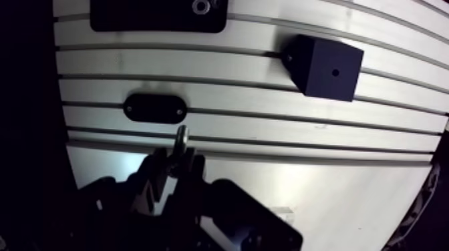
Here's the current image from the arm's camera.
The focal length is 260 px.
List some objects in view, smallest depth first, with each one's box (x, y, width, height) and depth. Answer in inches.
- black box: [281, 35, 82, 66]; 11.8 in
- black rectangular plate: [90, 0, 138, 33]; 12.9 in
- black oval plate: [123, 93, 64, 31]; 15.1 in

